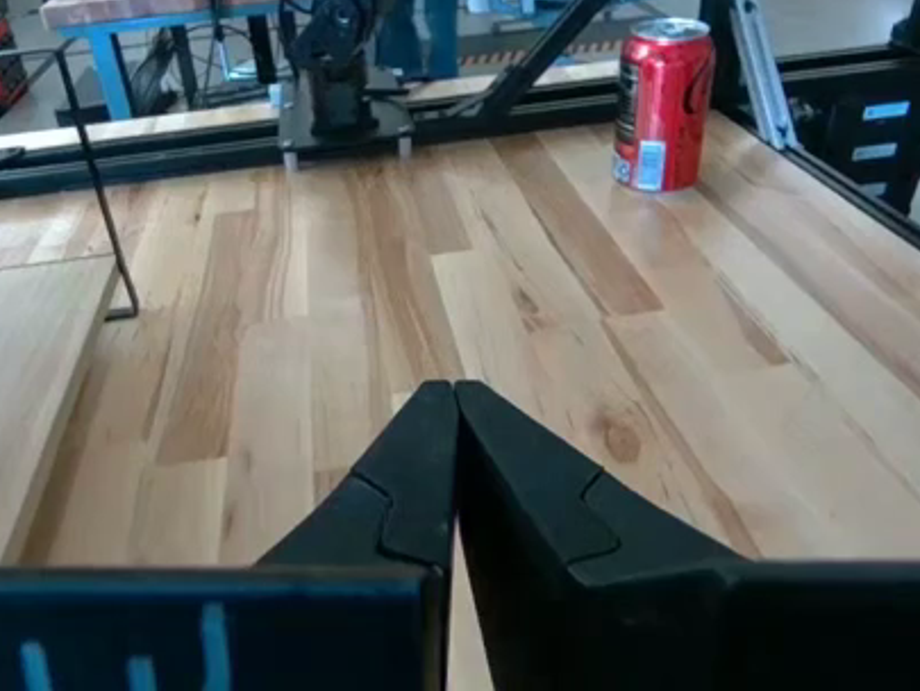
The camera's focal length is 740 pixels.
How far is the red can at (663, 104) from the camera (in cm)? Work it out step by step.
True size: about 12.4 cm
Edge pixels: (658, 188), (670, 18)
Apparent size = sqrt((670 - 658)^2 + (188 - 18)^2) = 170 px
Distance from the camera = focal length * true size / apparent size = 740 * 12.4 / 170 = 54.0 cm
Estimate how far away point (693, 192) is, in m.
0.578
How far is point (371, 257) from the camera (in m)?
0.538
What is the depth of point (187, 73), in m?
2.503
